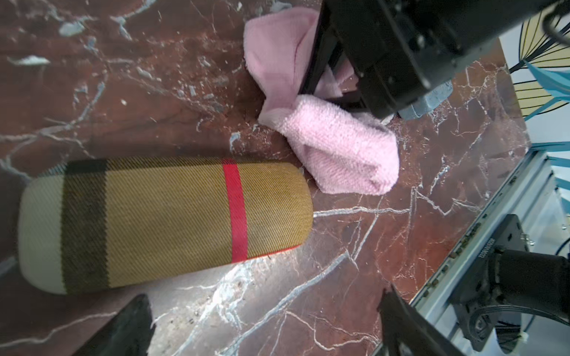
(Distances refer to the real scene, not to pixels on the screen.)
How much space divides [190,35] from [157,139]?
0.077 meters

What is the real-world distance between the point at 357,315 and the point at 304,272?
0.072 m

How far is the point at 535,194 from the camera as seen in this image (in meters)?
0.481

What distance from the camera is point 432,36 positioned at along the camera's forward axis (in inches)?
4.04

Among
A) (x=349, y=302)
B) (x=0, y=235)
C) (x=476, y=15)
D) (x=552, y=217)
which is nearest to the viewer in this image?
(x=476, y=15)

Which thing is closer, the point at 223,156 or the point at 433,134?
the point at 223,156

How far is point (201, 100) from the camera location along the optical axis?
0.174 metres

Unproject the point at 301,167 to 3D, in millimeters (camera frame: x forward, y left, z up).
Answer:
(217, -13, 9)

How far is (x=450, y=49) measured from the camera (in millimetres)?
104

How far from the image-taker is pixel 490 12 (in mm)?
93

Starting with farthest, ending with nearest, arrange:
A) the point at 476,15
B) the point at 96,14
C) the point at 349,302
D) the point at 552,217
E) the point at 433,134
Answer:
the point at 552,217 → the point at 433,134 → the point at 349,302 → the point at 96,14 → the point at 476,15

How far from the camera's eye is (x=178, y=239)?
126 millimetres

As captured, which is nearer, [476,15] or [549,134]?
[476,15]

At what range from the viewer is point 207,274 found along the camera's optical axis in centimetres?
17.0

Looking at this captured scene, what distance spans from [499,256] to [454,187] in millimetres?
108

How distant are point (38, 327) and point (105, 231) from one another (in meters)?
0.066

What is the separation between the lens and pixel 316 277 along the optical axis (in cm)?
21.8

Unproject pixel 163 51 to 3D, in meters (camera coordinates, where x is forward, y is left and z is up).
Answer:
(0.161, 0.084, 0.082)

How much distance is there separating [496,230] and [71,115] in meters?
0.510

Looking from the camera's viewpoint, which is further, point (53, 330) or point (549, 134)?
point (549, 134)

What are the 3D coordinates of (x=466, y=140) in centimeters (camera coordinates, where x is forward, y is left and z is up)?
(37.1, -25.5, 5.2)

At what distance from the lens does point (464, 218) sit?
353 millimetres

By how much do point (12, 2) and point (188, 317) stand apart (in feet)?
0.656
